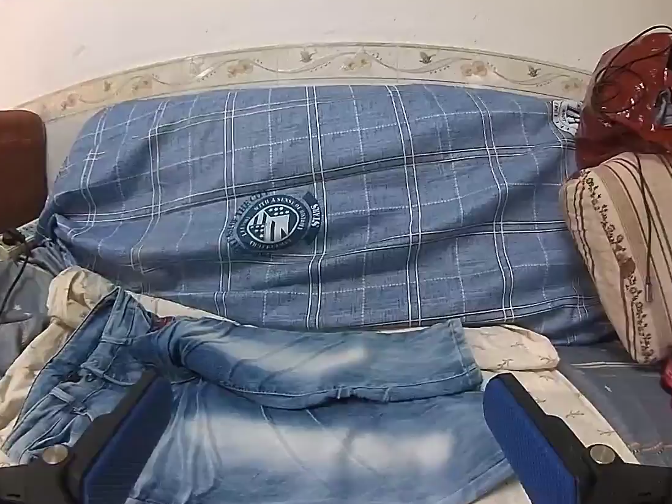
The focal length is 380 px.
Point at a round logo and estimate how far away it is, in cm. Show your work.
Pixel: (265, 224)
Opposite edges: (230, 225), (320, 220)
Apparent size = √((320 − 230)² + (225 − 220)²) = 90 px
Actual size ≈ 15.3 cm
Depth = focal length × actual size ÷ apparent size = 380 × 15.3 ÷ 90 = 64.6 cm
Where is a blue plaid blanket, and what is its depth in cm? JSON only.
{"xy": [323, 207], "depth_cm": 62.1}
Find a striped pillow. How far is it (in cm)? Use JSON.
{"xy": [619, 251], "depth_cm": 39.8}
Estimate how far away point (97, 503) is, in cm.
6.0
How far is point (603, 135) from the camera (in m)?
0.480
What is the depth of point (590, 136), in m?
0.518
